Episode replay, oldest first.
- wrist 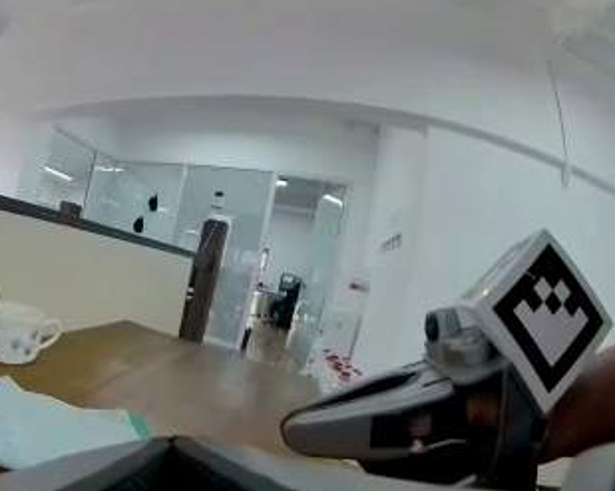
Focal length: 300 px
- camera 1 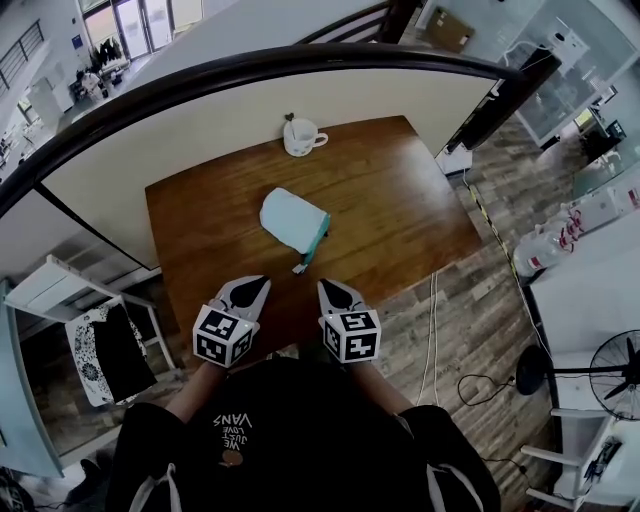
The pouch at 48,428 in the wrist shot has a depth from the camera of 0.6ft.
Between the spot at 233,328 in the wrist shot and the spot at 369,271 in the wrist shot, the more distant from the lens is the spot at 233,328 in the wrist shot.
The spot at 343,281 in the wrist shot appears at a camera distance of 10.3ft.
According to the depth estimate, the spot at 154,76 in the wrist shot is 6.8ft from the camera.
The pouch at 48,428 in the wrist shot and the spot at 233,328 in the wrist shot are 11.9ft apart.
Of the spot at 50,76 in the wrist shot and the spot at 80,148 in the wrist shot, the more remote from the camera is the spot at 80,148 in the wrist shot.
